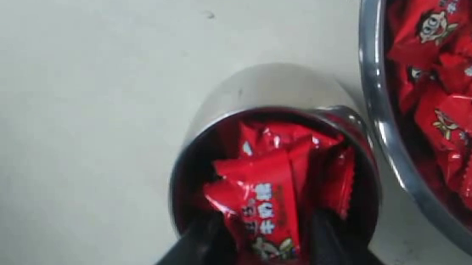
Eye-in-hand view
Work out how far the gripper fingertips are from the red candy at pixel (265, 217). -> The red candy at pixel (265, 217) is located 0.3 in from the end effector's fingertips.
